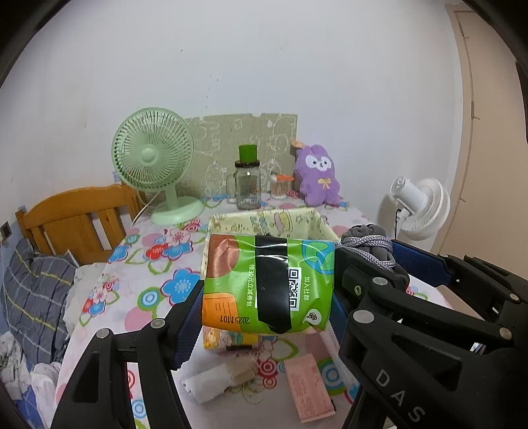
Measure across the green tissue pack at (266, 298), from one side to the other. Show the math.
Physical size ≈ 5.4 cm
Opposite edges: (264, 334), (272, 236)
Apparent size = √((272 - 264)² + (334 - 236)²) = 98 px
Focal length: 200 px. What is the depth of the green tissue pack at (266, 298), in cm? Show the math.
Depth = focal length · physical size / apparent size = 200 · 5.4 / 98 = 11.0 cm
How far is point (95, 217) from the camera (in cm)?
62.3
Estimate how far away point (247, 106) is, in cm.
57.3
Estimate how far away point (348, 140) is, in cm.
68.4
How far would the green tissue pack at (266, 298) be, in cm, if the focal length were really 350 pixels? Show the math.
Depth = focal length · physical size / apparent size = 350 · 5.4 / 98 = 19.3 cm
